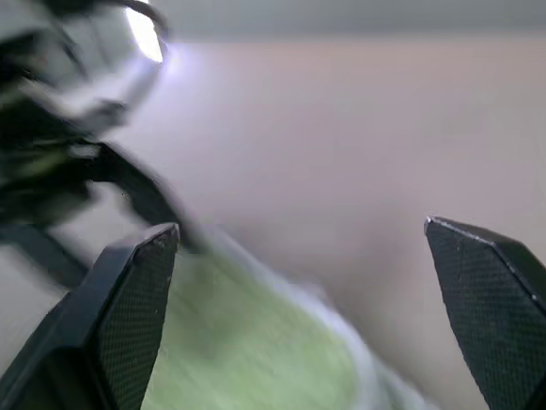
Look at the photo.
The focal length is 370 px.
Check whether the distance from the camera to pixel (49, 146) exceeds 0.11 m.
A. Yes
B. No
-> A
